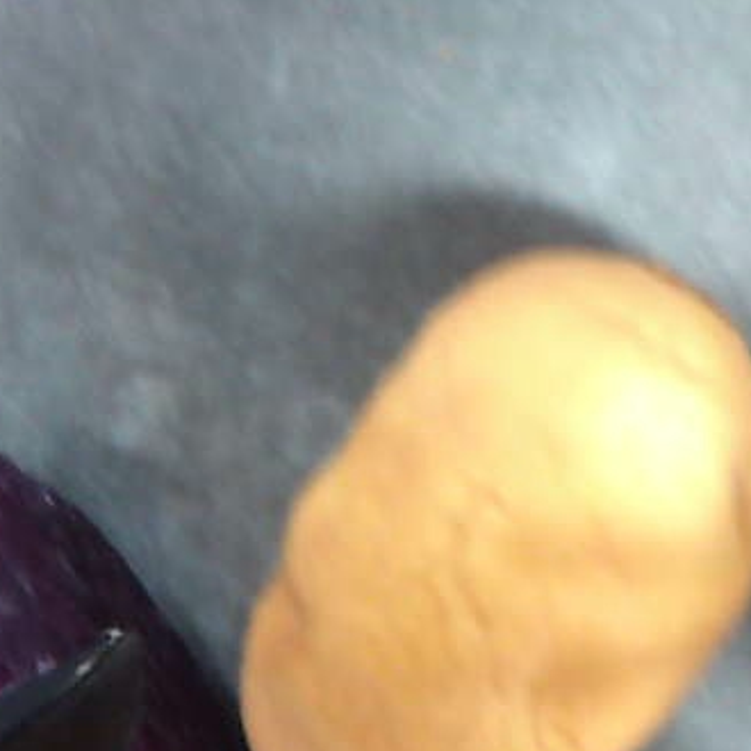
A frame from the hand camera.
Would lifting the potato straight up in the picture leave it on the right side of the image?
Yes.
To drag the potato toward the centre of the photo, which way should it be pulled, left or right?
Left.
